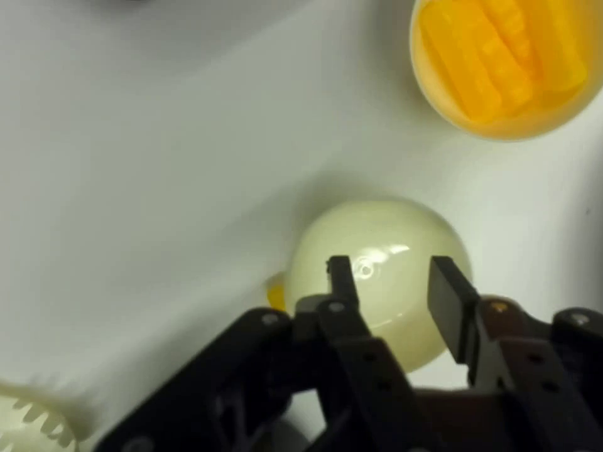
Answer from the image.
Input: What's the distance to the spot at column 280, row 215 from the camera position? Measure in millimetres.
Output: 227 millimetres
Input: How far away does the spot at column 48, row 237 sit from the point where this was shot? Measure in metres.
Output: 0.232 metres
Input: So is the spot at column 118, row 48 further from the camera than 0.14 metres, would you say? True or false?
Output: true
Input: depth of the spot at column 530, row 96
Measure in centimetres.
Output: 19.2 centimetres
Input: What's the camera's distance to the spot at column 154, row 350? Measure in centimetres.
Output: 24.3 centimetres
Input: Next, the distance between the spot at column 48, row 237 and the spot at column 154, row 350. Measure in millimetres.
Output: 78 millimetres
